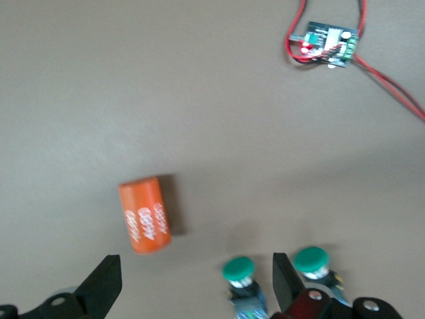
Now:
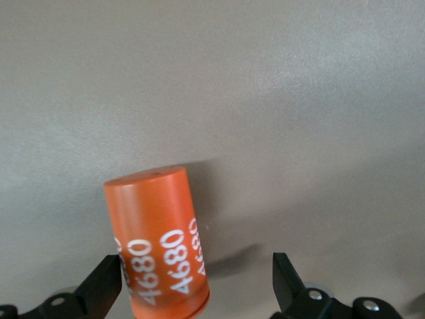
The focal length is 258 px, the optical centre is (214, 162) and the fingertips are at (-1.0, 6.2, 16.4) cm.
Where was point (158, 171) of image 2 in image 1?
[144, 178]
